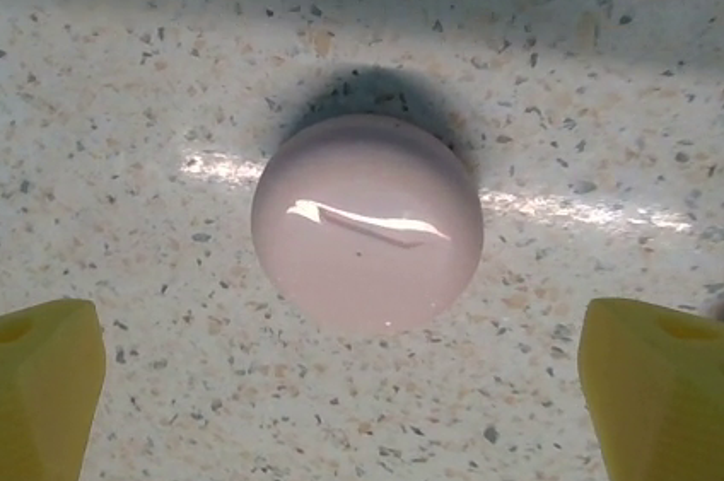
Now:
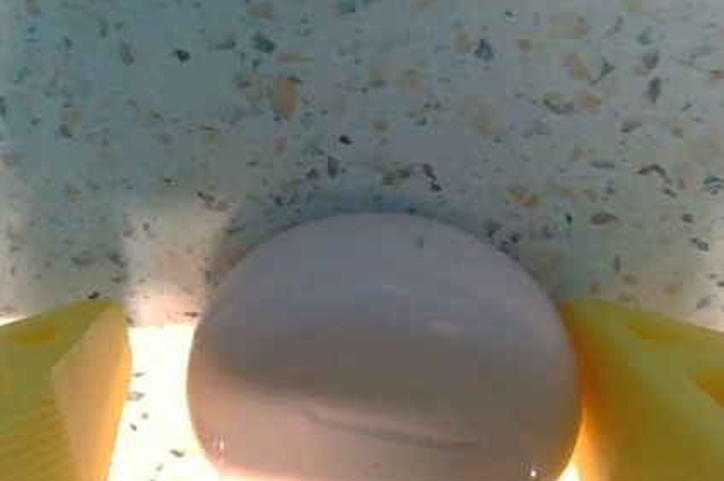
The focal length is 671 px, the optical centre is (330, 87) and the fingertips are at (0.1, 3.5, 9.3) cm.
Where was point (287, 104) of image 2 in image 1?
[325, 48]
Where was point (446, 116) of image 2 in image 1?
[414, 64]
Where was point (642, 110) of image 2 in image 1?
[527, 71]
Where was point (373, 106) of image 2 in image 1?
[373, 53]
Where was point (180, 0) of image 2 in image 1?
out of view
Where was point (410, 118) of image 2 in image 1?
[394, 63]
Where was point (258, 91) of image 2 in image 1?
[309, 38]
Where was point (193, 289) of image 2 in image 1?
[254, 160]
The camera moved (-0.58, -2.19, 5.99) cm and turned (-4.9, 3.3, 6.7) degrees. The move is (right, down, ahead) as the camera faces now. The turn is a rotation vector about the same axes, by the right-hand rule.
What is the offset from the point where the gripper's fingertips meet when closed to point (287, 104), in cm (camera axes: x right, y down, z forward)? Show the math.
In image 1: (325, 48)
Lens distortion: small
Without the rotation = (325, 48) rotated by (4.9, -3.3, -6.7) degrees = (278, -7)
Disparity in y = -7 − 104 = -111 px
Pixels from centre = -7 − 87 = -94 px
Depth = (focal length × move down − pixels from centre × move ahead) / disparity = (671 × (-2.19) − (-94) × 5.99) / (-111) = (-1469.49 − (-563.06)) / (-111) = -906.43 / (-111) = 8.2 cm
Right of the camera = (x − centre x) × depth / focal length = (287 − 330) × 8.2 / 671 = -0.5 cm
Down from the camera = (y − centre y) × depth / focal length = (104 − 87) × 8.2 / 671 = 0.2 cm
Offset = (right, down, depth) − fingertips = (-0.5, 0.2, 8.2) − (0.1, 3.5, 9.3) = (-0.6, -3.3, -1.1) cm
Is that point where the fingertips would close? no
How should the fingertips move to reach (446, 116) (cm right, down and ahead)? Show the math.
In image 1: (414, 64)
Lens distortion: small
Without the rotation = (414, 64) rotated by (4.9, -3.3, -6.7) degrees = (369, -1)
Disparity in y = -1 − 116 = -117 px
Pixels from centre = -1 − 87 = -88 px
Depth = (focal length × move down − pixels from centre × move ahead) / disparity = (671 × (-2.19) − (-88) × 5.99) / (-117) = (-1469.49 − (-527.12)) / (-117) = -942.37 / (-117) = 8.1 cm
Right of the camera = (x − centre x) × depth / focal length = (446 − 330) × 8.1 / 671 = 1.4 cm
Down from the camera = (y − centre y) × depth / focal length = (116 − 87) × 8.1 / 671 = 0.4 cm
Offset = (right, down, depth) − fingertips = (1.4, 0.4, 8.1) − (0.1, 3.5, 9.3) = (1.3, -3.1, -1.2) cm
Is that point where the fingertips would close? no
